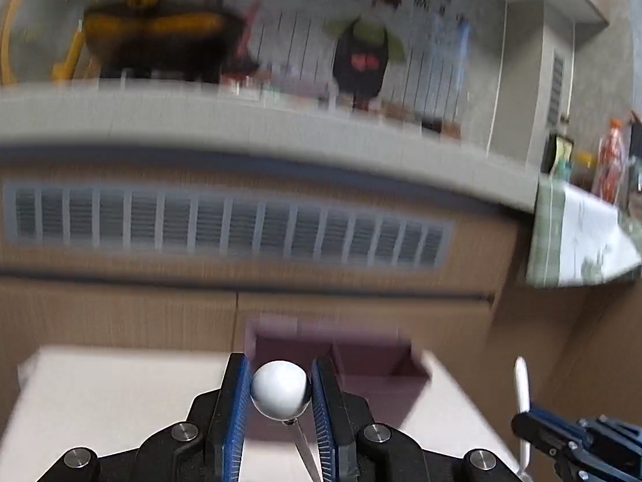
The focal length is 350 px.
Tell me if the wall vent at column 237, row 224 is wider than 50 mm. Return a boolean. true
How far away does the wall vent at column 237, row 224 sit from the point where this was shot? approx. 395 mm
